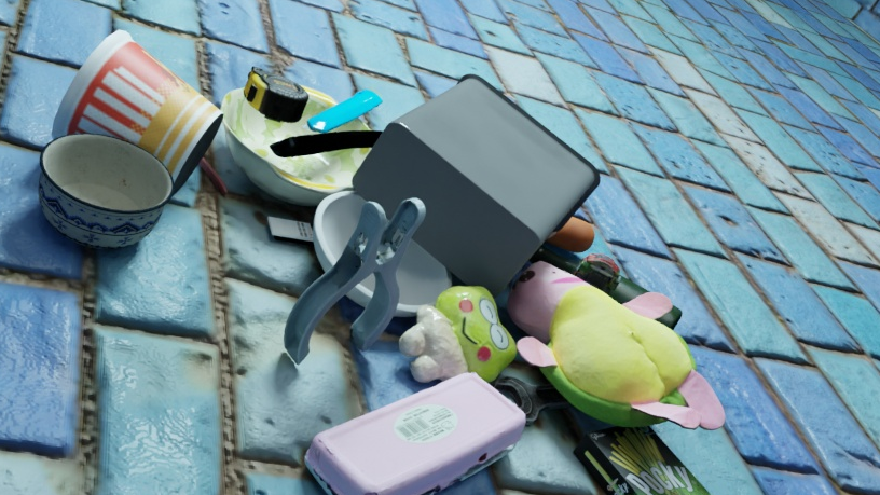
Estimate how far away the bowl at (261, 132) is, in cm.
105.4
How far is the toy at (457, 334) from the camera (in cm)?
88.9
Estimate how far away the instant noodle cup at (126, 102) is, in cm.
94.6
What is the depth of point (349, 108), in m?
1.083
